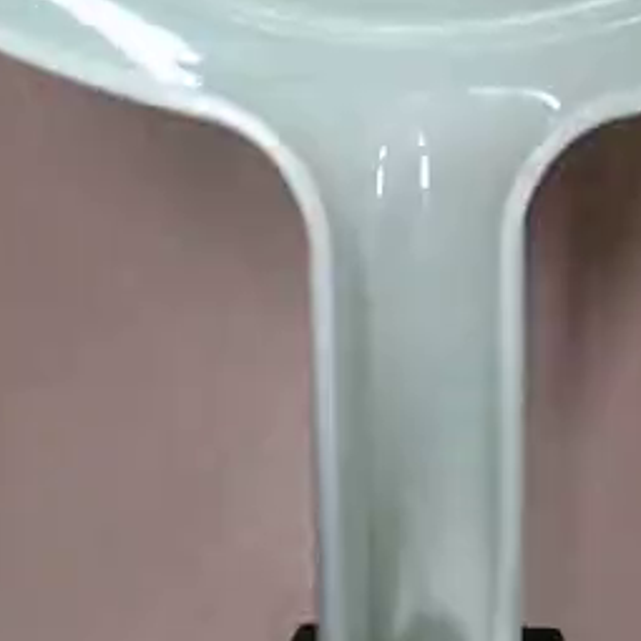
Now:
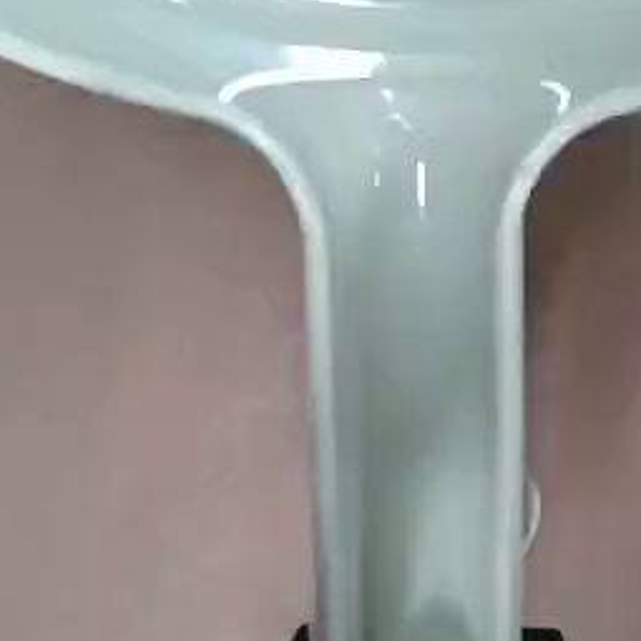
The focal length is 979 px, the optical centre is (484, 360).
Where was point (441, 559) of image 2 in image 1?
moved
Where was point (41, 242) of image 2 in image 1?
out of view
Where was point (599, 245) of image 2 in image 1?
out of view
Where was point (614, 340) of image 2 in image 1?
out of view
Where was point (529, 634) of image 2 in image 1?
on the gripper
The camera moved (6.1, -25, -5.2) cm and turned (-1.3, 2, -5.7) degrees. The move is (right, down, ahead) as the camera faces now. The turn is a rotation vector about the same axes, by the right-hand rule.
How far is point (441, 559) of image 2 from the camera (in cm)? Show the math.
Same point in image 1: it moved, so can't triangulate
Estimated depth ≈ 14.6 cm
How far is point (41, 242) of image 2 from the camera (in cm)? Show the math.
Same point in image 1: out of view, so can't triangulate
Estimated depth ≈ 20.0 cm
